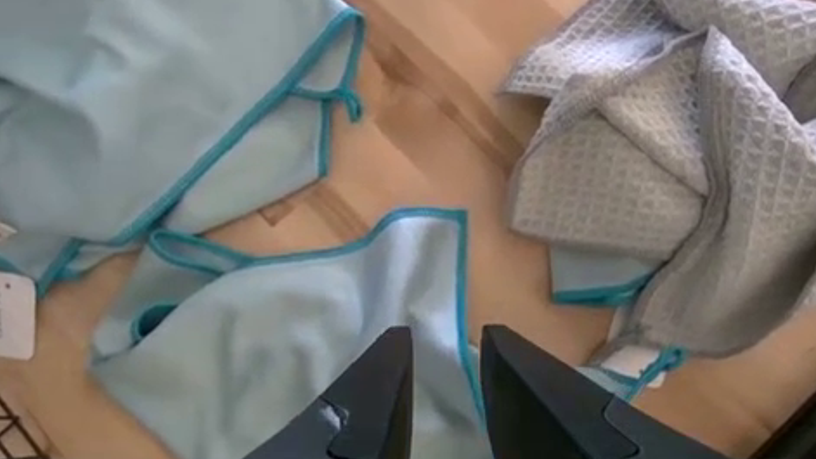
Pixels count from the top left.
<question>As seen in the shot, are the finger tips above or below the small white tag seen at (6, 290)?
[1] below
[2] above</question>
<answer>[1] below</answer>
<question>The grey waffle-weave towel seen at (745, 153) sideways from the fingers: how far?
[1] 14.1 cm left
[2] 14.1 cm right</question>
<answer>[2] 14.1 cm right</answer>
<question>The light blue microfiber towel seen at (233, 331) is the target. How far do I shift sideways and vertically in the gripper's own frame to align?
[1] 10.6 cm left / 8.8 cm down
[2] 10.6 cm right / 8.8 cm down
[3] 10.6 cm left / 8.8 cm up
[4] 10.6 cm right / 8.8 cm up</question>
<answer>[1] 10.6 cm left / 8.8 cm down</answer>
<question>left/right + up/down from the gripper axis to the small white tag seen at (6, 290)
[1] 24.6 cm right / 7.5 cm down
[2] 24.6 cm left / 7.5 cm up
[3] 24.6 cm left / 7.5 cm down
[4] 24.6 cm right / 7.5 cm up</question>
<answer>[3] 24.6 cm left / 7.5 cm down</answer>
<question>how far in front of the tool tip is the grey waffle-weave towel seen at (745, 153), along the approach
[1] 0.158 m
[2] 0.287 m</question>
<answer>[1] 0.158 m</answer>
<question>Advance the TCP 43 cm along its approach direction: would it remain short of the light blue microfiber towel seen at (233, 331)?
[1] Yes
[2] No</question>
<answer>[2] No</answer>
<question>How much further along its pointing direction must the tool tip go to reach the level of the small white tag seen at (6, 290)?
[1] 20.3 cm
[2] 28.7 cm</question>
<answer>[1] 20.3 cm</answer>
